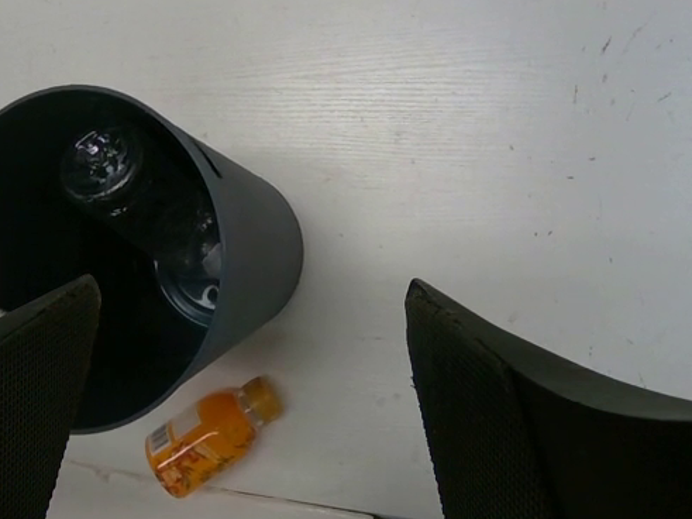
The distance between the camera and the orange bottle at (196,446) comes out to 46.8cm.
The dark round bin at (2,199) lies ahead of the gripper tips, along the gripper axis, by 16.4cm.
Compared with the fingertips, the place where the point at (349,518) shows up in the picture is lower.
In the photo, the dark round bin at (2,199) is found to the left of the gripper.
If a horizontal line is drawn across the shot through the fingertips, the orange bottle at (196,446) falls below it.
